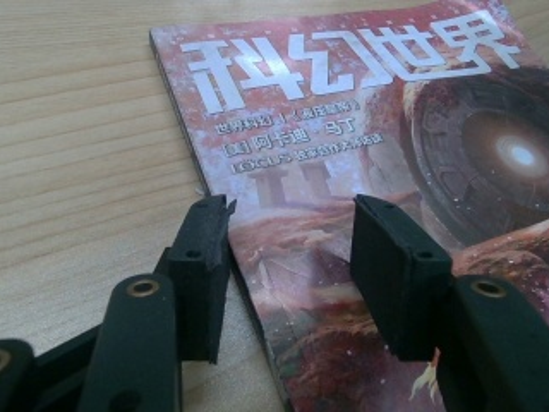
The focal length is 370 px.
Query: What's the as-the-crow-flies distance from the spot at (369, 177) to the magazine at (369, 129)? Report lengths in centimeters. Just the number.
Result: 2
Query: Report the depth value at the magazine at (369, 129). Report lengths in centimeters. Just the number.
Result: 15
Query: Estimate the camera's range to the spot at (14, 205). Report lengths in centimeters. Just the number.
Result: 11
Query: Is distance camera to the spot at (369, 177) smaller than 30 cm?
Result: Yep
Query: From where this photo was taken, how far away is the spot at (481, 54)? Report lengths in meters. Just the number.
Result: 0.19
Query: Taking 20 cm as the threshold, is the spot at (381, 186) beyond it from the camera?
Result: Nope
